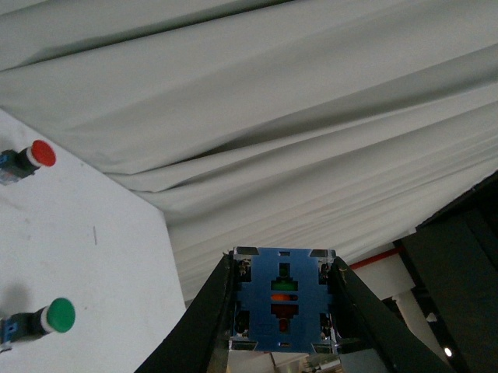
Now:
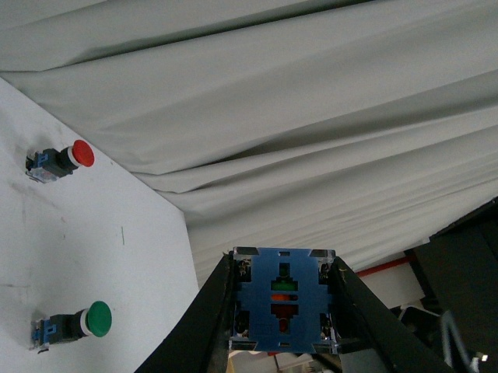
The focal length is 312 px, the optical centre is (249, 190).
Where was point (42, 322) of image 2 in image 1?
[3, 321]
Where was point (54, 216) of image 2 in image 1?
[18, 217]
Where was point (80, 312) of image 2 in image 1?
[42, 310]
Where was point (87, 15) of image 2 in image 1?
[34, 14]
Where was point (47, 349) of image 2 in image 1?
[10, 348]
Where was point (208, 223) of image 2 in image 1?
[189, 221]
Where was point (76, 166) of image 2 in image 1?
[37, 167]
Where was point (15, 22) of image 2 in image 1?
out of view
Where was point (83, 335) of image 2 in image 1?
[45, 332]
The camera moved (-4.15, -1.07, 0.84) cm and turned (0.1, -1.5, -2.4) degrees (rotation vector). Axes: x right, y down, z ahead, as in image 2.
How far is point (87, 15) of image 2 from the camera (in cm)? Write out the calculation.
In image 1: (34, 14)
Lens distortion: small
Corrected for the turn = (34, 14) rotated by (-0.1, 1.5, 2.4) degrees = (53, 9)
Disparity in x = 53 - 87 = -34 px
Pixels from centre = 53 - 249 = -196 px
Depth = (focal length * move right - pixels from centre * move ahead) / disparity = (312 * (-4.15) - (-196) * 0.84) / (-34) = (-1294.8 - (-164.64)) / (-34) = -1130.16 / (-34) = 33.2 cm
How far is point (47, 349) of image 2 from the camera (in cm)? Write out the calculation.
In image 1: (10, 348)
Lens distortion: small
Corrected for the turn = (10, 348) rotated by (-0.1, 1.5, 2.4) degrees = (16, 336)
Disparity in x = 16 - 47 = -31 px
Pixels from centre = 16 - 249 = -233 px
Depth = (focal length * move right - pixels from centre * move ahead) / disparity = (312 * (-4.15) - (-233) * 0.84) / (-31) = (-1294.8 - (-195.72)) / (-31) = -1099.08 / (-31) = 35.5 cm
